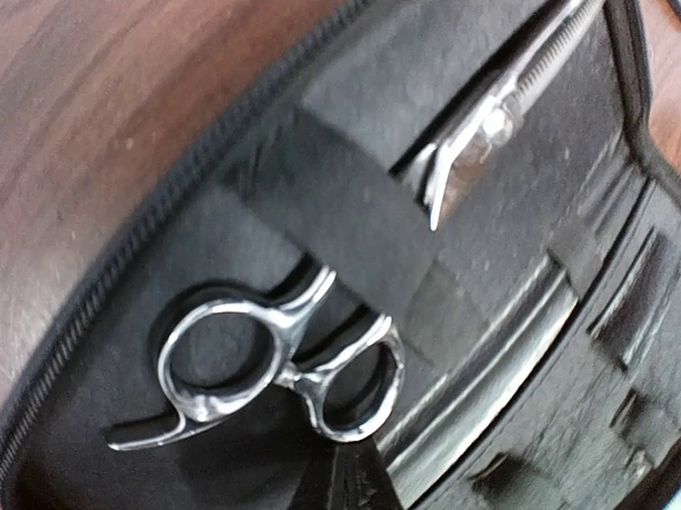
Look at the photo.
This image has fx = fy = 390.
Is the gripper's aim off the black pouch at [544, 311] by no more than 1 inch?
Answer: no
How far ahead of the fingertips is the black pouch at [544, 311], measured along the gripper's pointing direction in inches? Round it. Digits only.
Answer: 1
